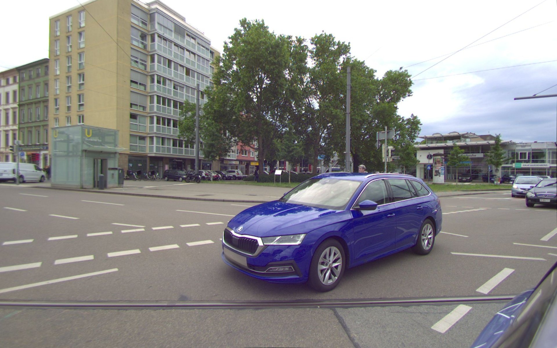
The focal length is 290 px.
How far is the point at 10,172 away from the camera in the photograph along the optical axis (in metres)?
27.0

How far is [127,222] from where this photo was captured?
25.1 ft

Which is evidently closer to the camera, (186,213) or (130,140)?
(186,213)

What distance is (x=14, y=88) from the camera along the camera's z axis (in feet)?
155

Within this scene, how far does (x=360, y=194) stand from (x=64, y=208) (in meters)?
10.7

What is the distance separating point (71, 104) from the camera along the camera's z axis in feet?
130

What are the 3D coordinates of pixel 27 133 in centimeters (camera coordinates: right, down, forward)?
(-3904, -566, 4537)

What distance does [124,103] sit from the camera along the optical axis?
3643 centimetres

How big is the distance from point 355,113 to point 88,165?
30.0 meters

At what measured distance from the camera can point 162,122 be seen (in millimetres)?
41805

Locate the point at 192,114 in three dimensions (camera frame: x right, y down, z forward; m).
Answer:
(-10.54, -7.00, 37.03)

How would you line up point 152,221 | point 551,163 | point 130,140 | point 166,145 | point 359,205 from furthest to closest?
point 551,163
point 166,145
point 130,140
point 152,221
point 359,205

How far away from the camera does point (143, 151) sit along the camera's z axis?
39186 millimetres

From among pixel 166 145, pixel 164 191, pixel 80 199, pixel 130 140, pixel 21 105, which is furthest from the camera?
pixel 21 105

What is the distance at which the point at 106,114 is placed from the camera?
36.2 meters

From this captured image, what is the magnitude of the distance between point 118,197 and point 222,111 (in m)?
22.6

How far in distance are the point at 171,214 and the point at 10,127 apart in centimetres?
5641

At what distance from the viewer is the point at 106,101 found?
36204mm

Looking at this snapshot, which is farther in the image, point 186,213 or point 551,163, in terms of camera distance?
point 551,163

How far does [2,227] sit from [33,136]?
48.9 meters

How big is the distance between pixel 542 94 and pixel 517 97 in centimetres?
122

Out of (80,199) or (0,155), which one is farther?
(0,155)

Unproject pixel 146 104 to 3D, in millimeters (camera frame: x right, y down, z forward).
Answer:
(-17580, -8684, 39316)
